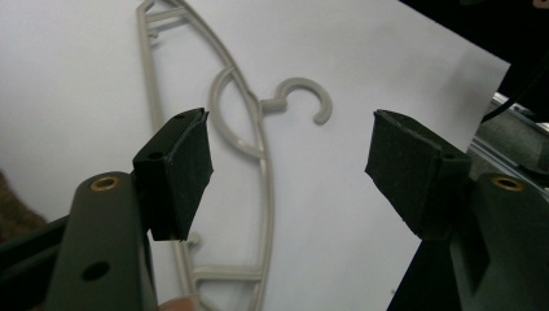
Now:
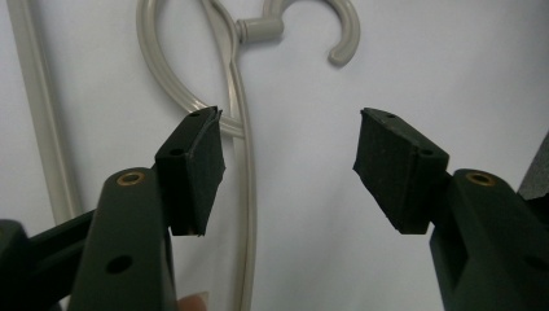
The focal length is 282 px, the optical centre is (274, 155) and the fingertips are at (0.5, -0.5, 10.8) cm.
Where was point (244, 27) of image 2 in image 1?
[265, 103]
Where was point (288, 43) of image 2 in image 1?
[289, 112]
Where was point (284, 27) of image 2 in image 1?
[287, 104]
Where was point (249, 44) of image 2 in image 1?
[267, 113]
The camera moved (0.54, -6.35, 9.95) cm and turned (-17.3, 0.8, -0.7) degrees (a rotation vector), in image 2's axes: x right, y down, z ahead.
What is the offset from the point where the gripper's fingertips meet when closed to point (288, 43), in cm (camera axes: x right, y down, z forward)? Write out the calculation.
In image 1: (289, 112)
Lens distortion: small
With the camera's turn undone = (289, 112) rotated by (17.3, -0.8, 0.7) degrees = (287, 18)
Disparity in y = 18 - 43 = -25 px
Pixels from centre = 18 - 155 = -137 px
Depth = (focal length × move down - pixels from centre × move ahead) / disparity = (282 × (-6.35) - (-137) × 9.95) / (-25) = (-1790.7 - (-1363.15)) / (-25) = -427.55 / (-25) = 17.1 cm
Right of the camera = (x - centre x) × depth / focal length = (288 - 274) × 17.1 / 282 = 0.8 cm
Down from the camera = (y - centre y) × depth / focal length = (43 - 155) × 17.1 / 282 = -6.8 cm
Offset = (right, down, depth) - fingertips = (0.8, -6.8, 17.1) - (0.5, -0.5, 10.8) = (0.3, -6.3, 6.3) cm
If I closed now, would that point be between the fingertips? no
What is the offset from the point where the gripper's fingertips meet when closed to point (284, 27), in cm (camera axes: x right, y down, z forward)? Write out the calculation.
In image 1: (287, 104)
Lens distortion: small
With the camera's turn undone = (287, 104) rotated by (17.3, -0.8, 0.7) degrees = (285, 8)
Disparity in y = 8 - 27 = -19 px
Pixels from centre = 8 - 155 = -147 px
Depth = (focal length × move down - pixels from centre × move ahead) / disparity = (282 × (-6.35) - (-147) × 9.95) / (-19) = (-1790.7 - (-1462.65)) / (-19) = -328.05 / (-19) = 17.3 cm
Right of the camera = (x - centre x) × depth / focal length = (284 - 274) × 17.3 / 282 = 0.6 cm
Down from the camera = (y - centre y) × depth / focal length = (27 - 155) × 17.3 / 282 = -7.9 cm
Offset = (right, down, depth) - fingertips = (0.6, -7.9, 17.3) - (0.5, -0.5, 10.8) = (0.1, -7.4, 6.5) cm
If I closed now, would that point be between the fingertips? no
